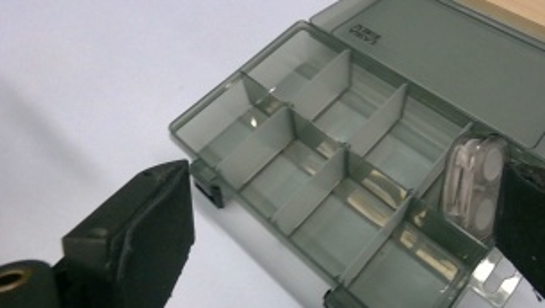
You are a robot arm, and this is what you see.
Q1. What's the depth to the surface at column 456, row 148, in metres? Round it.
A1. 0.21 metres from the camera.

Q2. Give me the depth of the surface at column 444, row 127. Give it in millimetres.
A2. The depth is 264 millimetres.

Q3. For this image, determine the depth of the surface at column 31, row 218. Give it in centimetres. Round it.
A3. Depth: 29 centimetres.

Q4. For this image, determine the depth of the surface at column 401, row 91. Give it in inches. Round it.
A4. Its depth is about 10 inches.

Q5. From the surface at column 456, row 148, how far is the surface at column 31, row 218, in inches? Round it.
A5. I get 11 inches.

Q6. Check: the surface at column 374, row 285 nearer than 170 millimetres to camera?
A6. nope

